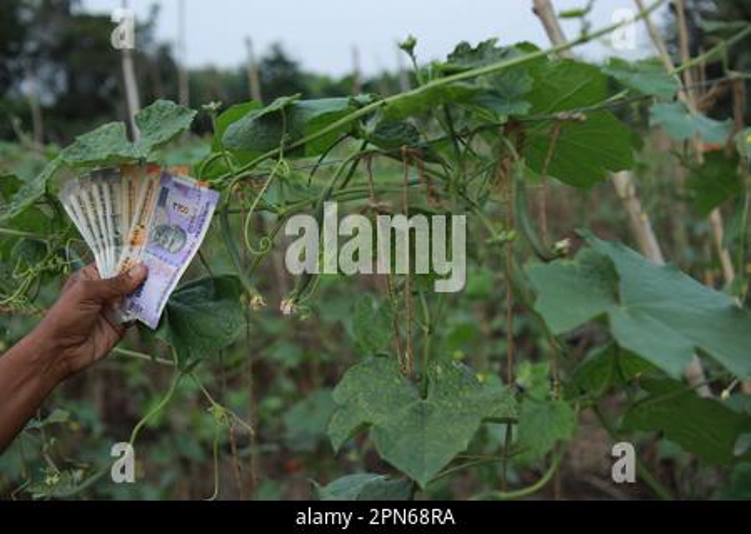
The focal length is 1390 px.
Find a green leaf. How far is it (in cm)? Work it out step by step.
Position in the image: (414, 414)
Endpoints: (336, 411), (513, 416)
Size in the image = √((513 - 336)² + (416 - 411)²) = 177 px
Real size ≈ 15.1 cm
Depth = focal length × real size / size in the image = 1390 × 15.1 / 177 = 118.6 cm
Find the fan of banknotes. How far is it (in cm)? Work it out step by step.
Position in the image: (141, 227)
Endpoints: (110, 169), (172, 289)
Size in the image = √((172 - 110)² + (289 - 169)²) = 135 px
Real size ≈ 12.7 cm
Depth = focal length × real size / size in the image = 1390 × 12.7 / 135 = 130.8 cm
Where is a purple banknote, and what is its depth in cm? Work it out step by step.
Position in the image: (171, 242)
Endpoints: (142, 321), (194, 181)
Size in the image = √((194 - 142)² + (321 - 181)²) = 149 px
Real size ≈ 13.9 cm
Depth = focal length × real size / size in the image = 1390 × 13.9 / 149 = 129.7 cm
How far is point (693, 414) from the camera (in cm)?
129.3
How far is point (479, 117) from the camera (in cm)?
123.2
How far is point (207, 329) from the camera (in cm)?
134.9
